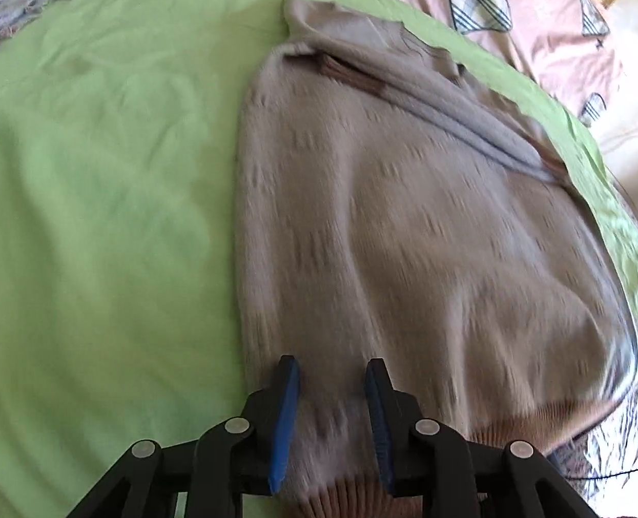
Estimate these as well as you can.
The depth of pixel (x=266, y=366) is 0.114 meters.
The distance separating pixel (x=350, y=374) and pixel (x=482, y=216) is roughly 0.187 meters.
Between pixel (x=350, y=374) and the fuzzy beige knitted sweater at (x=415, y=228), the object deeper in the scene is the fuzzy beige knitted sweater at (x=415, y=228).
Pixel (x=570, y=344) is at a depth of 0.189 meters.
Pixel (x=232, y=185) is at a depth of 0.160 meters.
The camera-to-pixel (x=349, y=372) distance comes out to 0.118 meters.
